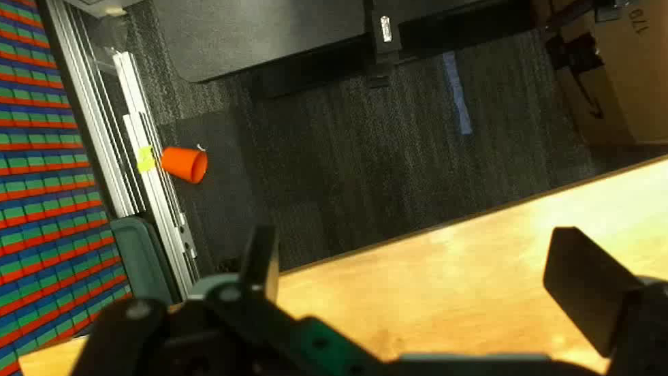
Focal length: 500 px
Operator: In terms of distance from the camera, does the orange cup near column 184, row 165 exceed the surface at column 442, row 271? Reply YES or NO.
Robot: YES
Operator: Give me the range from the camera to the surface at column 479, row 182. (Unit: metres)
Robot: ~1.301m
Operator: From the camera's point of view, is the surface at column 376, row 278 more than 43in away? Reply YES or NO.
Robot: NO
